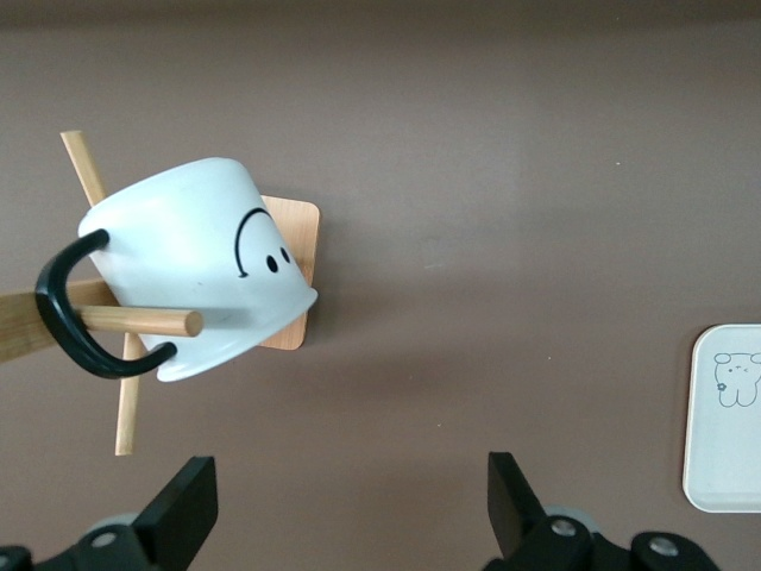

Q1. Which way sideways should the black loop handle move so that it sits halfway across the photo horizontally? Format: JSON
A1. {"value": "right"}

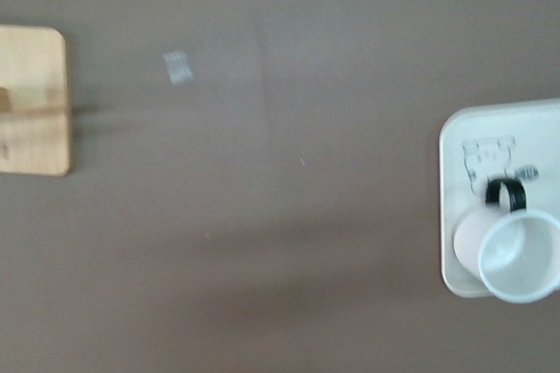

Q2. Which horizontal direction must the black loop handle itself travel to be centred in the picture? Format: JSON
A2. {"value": "left"}

